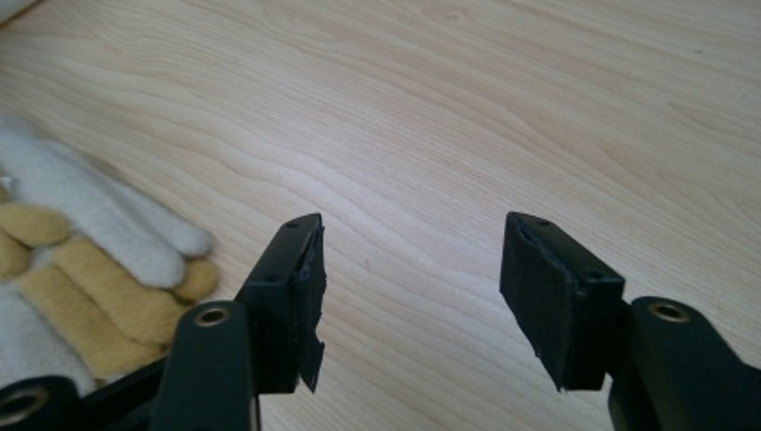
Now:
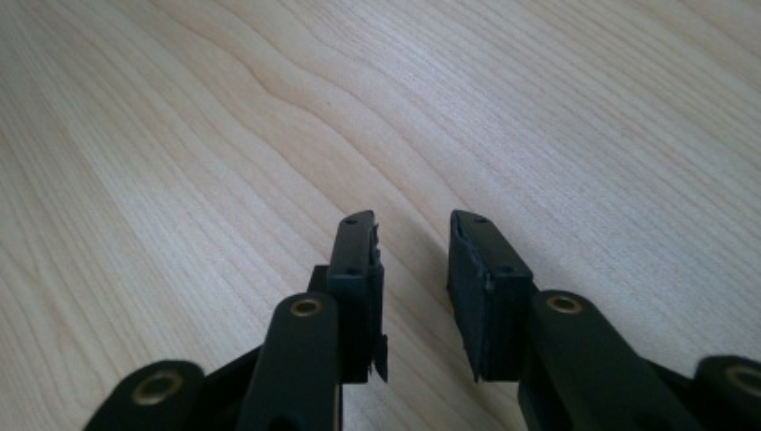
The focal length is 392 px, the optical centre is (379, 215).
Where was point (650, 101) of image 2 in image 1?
[454, 147]
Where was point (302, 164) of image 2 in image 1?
[268, 211]
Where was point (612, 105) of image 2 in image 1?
[436, 152]
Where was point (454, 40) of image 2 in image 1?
[347, 132]
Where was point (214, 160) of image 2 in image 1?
[209, 219]
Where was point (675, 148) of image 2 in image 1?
[471, 167]
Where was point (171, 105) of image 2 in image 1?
[172, 192]
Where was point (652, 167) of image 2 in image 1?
[462, 178]
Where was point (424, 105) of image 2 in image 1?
[336, 167]
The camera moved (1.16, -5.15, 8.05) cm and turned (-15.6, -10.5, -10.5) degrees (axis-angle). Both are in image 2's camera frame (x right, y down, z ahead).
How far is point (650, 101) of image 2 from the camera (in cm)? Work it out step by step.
Same point in image 1: (454, 147)
Lens distortion: small
Without the rotation = (454, 147) rotated by (15.6, 10.5, 10.5) degrees = (567, 46)
Shift in x = 567 - 650 = -83 px
Pixels from centre = 567 - 379 = 188 px
Depth = (focal length * move right - pixels from centre * move ahead) / shift = (392 * 1.16 - 188 * 8.05) / (-83) = (454.72 - 1513.4) / (-83) = -1058.68 / (-83) = 12.8 cm
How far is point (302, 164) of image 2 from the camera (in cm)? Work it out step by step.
Same point in image 1: (268, 211)
Lens distortion: small
Without the rotation = (268, 211) rotated by (15.6, 10.5, 10.5) degrees = (352, 89)
Shift in y = 89 - 164 = -75 px
Pixels from centre = 89 - 215 = -126 px
Depth = (focal length * move down - pixels from centre * move ahead) / shift = (392 * (-5.15) - (-126) * 8.05) / (-75) = (-2018.8 - (-1014.3)) / (-75) = -1004.5 / (-75) = 13.4 cm
